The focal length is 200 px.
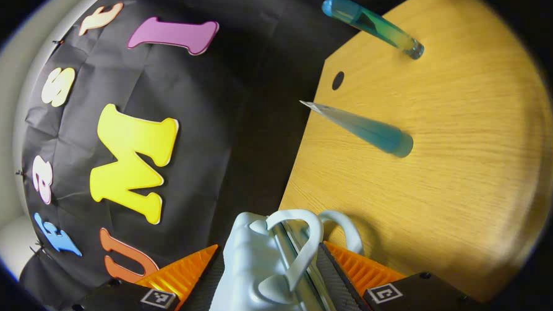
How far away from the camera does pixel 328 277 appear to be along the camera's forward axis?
0.101 metres

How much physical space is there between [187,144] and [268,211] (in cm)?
29.8

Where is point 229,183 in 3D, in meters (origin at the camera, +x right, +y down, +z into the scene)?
(-0.120, 0.081, 0.488)

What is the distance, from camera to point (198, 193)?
0.473 meters

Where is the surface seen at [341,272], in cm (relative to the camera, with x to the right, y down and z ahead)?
(3.7, 7.5, 8.8)

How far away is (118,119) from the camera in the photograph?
1.409ft

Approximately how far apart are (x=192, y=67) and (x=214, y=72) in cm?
7.0

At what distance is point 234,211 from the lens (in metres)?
0.495

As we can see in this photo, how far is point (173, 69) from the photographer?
0.444m

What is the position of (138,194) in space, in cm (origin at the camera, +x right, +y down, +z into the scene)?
(-39.0, 12.1, 44.7)

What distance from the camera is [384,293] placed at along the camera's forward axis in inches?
2.17

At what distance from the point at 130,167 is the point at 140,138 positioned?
10.1 centimetres

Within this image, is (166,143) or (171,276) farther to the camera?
(166,143)

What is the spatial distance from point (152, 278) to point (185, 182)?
43.2cm

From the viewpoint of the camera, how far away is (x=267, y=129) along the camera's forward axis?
19.76 inches

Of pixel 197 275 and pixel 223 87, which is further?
pixel 223 87

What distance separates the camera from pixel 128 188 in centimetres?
44.2

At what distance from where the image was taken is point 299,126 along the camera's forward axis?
522 millimetres

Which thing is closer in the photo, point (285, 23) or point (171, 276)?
point (171, 276)

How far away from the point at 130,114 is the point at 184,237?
43.5 cm

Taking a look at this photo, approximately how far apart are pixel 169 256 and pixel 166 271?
553 mm

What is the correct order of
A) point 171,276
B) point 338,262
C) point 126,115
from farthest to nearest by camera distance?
point 126,115
point 338,262
point 171,276

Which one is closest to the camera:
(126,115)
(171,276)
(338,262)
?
(171,276)
